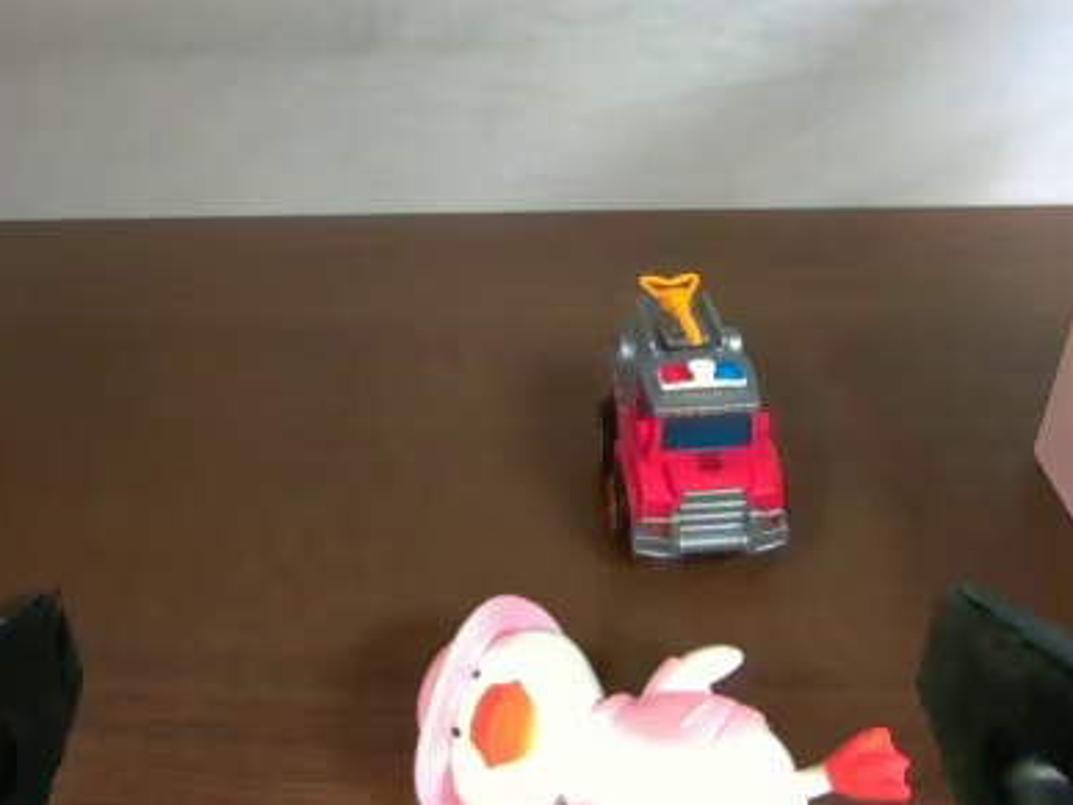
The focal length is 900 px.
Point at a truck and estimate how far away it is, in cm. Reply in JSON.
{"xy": [689, 460], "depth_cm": 32.6}
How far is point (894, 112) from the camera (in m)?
0.58
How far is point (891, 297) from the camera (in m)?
0.50
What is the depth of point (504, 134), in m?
0.61
